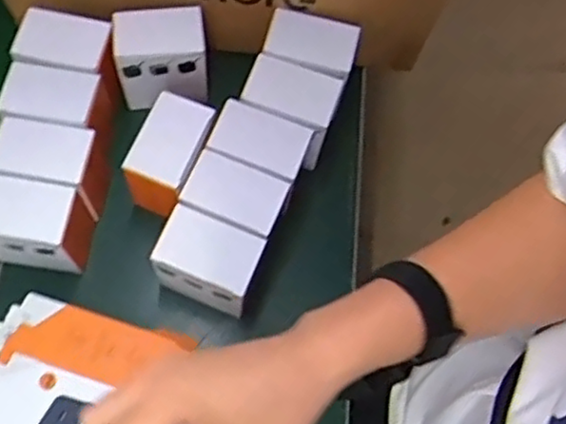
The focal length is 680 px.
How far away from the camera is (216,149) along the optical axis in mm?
685

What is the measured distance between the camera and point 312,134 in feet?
2.341

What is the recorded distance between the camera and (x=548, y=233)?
1.439 ft

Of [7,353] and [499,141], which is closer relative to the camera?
[7,353]

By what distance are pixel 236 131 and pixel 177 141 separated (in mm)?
62

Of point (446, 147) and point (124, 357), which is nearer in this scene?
point (124, 357)

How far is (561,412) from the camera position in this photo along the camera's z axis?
1.195 feet

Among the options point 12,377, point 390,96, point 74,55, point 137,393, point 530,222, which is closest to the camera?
point 137,393

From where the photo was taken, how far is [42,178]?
664 mm

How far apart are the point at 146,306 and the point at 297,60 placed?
0.324m

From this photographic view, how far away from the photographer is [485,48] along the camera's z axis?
1469 mm

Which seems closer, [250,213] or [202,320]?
[250,213]

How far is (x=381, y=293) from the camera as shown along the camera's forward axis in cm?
41.0

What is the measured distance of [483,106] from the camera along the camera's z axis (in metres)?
1.655

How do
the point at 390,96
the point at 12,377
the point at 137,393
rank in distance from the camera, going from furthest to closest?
the point at 390,96, the point at 12,377, the point at 137,393

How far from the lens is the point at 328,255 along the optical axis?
2.462 ft

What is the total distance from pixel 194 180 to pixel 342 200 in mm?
190

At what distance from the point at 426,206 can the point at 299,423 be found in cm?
152.6

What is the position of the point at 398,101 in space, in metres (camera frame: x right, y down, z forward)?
(0.277, -0.270, 1.654)

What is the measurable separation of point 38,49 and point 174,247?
26.9 centimetres

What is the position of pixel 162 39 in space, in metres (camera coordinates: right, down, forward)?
(-0.129, -0.185, 0.711)

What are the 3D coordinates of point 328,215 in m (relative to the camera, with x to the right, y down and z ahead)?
(0.050, 0.003, 0.766)

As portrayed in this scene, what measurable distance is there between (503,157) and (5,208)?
145.3cm
